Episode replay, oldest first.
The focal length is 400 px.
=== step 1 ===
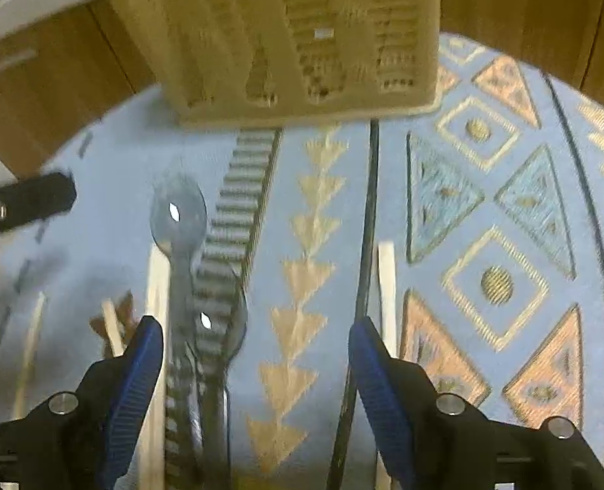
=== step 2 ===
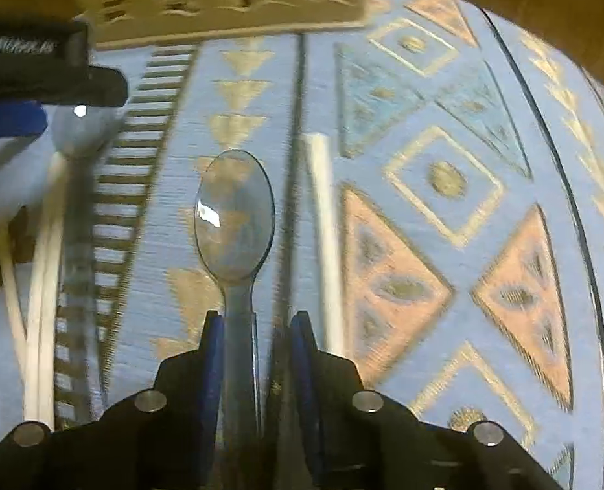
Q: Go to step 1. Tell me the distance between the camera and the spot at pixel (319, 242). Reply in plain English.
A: The camera is separated from the spot at pixel (319, 242) by 0.207 m.
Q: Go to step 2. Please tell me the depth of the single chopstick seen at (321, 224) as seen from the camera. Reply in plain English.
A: The distance from the camera to the single chopstick seen at (321, 224) comes out to 0.152 m.
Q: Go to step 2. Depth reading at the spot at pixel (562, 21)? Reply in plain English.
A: The estimated depth of the spot at pixel (562, 21) from the camera is 0.370 m.
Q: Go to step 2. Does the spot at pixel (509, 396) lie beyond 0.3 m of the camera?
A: No
